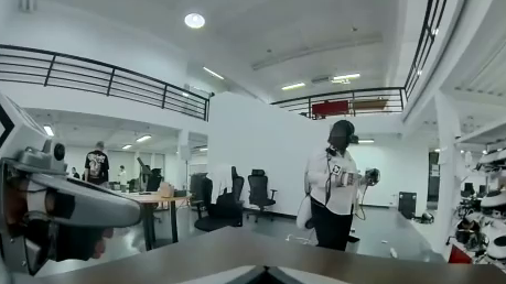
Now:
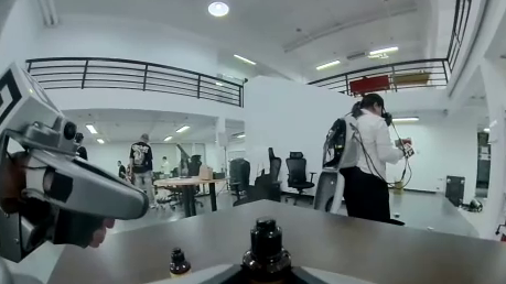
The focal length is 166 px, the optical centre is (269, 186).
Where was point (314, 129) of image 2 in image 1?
[277, 149]
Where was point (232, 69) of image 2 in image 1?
[199, 82]
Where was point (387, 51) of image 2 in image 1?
[349, 77]
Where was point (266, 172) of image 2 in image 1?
[228, 191]
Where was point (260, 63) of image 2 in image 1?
[228, 78]
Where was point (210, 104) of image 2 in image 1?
[174, 115]
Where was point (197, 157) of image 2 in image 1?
[158, 171]
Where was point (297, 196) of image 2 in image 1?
[258, 213]
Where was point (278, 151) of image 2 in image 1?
[241, 170]
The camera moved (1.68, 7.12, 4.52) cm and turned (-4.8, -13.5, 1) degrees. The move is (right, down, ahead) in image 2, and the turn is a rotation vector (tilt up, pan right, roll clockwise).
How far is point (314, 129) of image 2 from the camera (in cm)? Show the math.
Match in image 1: (277, 149)
Lens distortion: small
Without the rotation = (277, 149) rotated by (4.8, 13.5, -1) degrees = (317, 132)
Shift in x = 317 − 314 = 3 px, too small to triangulate
Depth ≈ 351.9 cm
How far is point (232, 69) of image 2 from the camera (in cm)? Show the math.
Match in image 1: (199, 82)
Lens distortion: too large to triangulate
Depth ≈ 583.0 cm
